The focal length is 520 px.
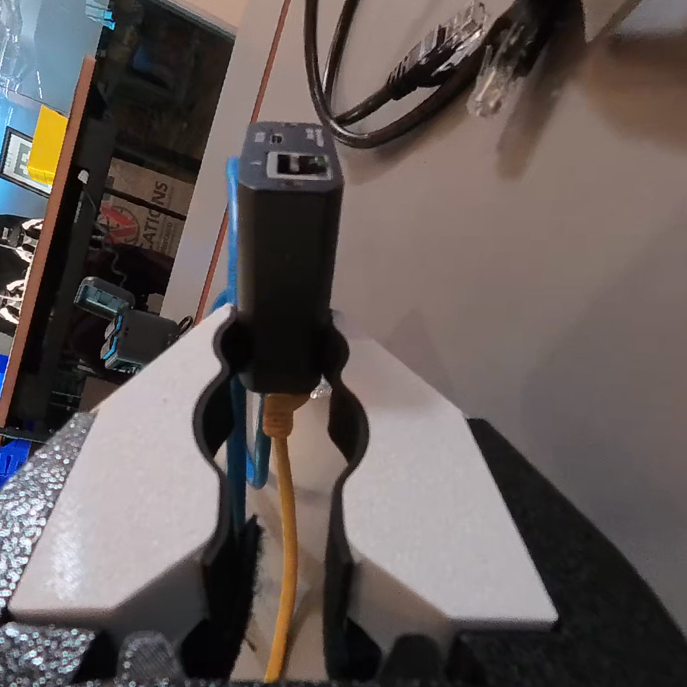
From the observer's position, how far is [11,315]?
5.452 feet

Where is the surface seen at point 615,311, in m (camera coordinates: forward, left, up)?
(0.121, -0.057, 0.006)

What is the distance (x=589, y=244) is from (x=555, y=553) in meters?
0.08

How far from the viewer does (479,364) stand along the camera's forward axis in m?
0.15

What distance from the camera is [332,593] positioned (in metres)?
0.08

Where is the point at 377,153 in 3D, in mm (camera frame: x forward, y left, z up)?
(230, -12, 81)

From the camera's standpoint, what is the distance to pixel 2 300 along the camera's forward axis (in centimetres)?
164.9

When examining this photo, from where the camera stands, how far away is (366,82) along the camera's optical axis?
25.7cm

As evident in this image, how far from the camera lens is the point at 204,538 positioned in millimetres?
68

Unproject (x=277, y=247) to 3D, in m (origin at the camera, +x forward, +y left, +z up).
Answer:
(0.104, 0.014, 0.019)

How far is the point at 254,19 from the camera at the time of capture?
507mm

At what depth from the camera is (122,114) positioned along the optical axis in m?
3.56

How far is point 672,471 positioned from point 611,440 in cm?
1.2

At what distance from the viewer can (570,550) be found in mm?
74
